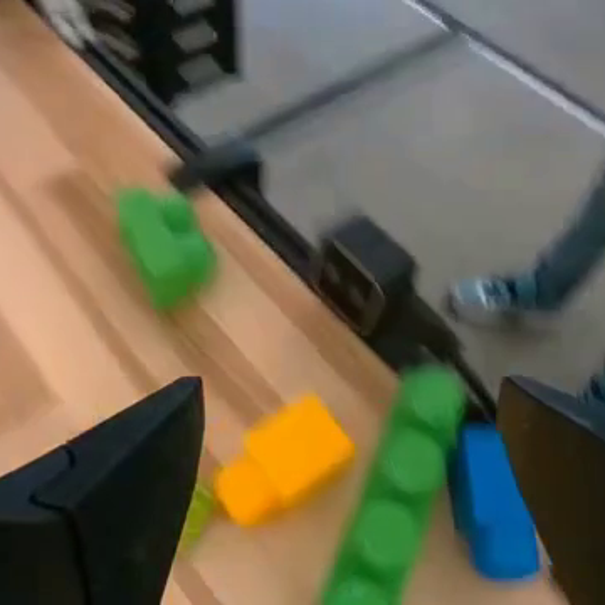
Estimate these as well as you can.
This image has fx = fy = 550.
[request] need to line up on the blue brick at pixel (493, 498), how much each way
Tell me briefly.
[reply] Shift 2.5 inches right and 3.7 inches down.
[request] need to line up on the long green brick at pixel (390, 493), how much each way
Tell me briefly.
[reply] Shift 0.9 inches right and 3.6 inches down.
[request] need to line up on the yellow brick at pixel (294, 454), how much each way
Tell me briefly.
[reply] Shift 0.7 inches left and 3.1 inches down.
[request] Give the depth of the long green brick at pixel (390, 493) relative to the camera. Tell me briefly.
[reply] About 8.7 inches from the camera.
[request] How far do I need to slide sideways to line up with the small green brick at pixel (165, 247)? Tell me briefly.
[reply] I'd say 3.4 inches left.
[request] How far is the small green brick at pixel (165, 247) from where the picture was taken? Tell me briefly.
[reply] 11.0 inches, roughly.
